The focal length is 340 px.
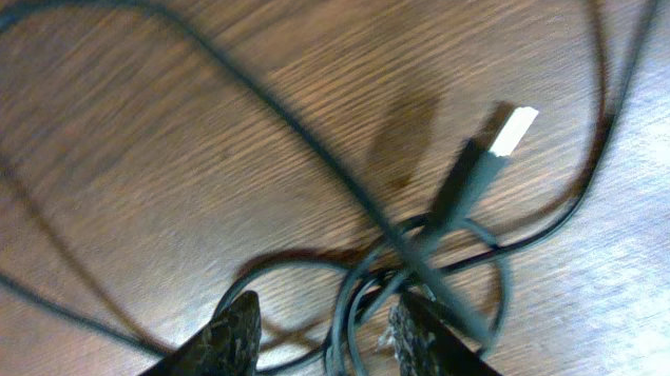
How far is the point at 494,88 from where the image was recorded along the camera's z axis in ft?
0.361

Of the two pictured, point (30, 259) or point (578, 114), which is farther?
point (30, 259)

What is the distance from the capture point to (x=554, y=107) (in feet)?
0.361

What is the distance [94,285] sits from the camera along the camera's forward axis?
0.138 metres

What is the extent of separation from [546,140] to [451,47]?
4.4 centimetres

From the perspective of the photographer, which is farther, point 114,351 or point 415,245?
point 114,351

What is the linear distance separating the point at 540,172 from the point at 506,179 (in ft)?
0.037

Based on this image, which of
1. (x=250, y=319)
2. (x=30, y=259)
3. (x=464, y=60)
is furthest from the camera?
(x=30, y=259)

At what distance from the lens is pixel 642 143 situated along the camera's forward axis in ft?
0.363

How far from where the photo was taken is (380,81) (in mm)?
112

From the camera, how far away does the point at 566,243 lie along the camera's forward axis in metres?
0.120

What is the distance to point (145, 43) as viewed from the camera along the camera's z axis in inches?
4.51

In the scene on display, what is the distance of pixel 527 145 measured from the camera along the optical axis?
11.4 cm

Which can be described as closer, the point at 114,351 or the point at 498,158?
the point at 498,158

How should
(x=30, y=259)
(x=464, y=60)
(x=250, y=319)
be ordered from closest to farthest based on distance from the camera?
(x=250, y=319)
(x=464, y=60)
(x=30, y=259)

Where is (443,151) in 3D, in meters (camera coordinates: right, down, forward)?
(0.037, -0.013, 0.116)

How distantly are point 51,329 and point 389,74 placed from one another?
0.172 metres

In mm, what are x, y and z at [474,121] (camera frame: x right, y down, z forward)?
(46, -22, 113)

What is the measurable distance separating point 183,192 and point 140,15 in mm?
61

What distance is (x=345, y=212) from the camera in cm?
12.3

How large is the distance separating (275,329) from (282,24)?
0.369 ft

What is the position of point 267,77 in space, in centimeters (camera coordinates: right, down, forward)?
(-2.2, -3.7, 11.4)

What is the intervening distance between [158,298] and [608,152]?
17.3cm
